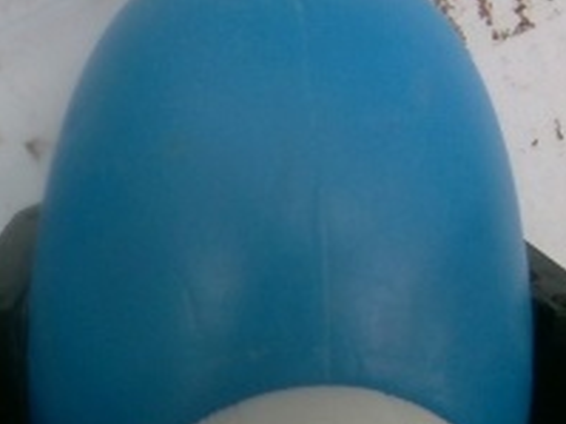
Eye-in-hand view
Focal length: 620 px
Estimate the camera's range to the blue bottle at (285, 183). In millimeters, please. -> 69
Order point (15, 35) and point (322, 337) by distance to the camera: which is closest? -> point (322, 337)
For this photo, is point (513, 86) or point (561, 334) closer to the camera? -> point (561, 334)
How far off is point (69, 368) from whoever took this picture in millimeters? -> 68
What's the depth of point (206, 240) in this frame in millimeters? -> 67
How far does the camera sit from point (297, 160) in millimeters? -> 70
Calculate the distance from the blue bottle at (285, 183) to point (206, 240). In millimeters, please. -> 11
